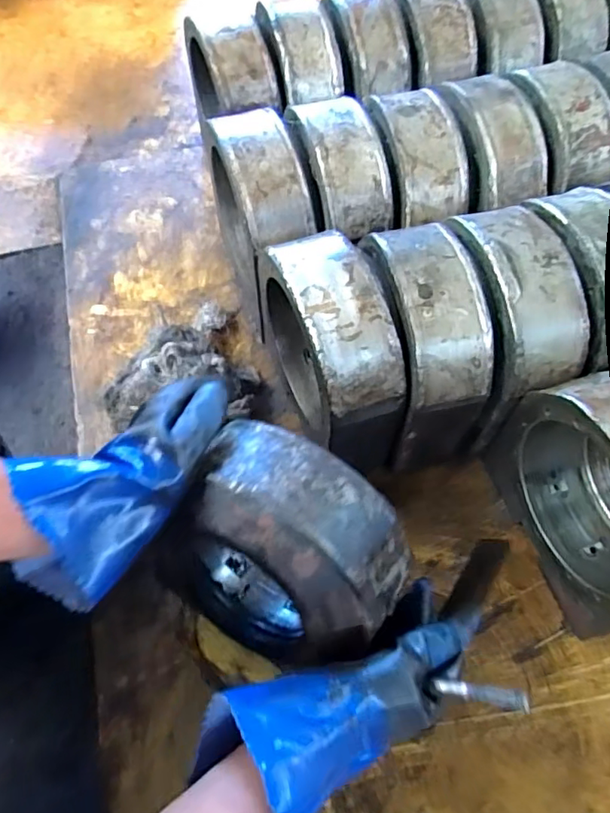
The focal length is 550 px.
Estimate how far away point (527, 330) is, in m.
0.573
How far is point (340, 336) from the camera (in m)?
0.562
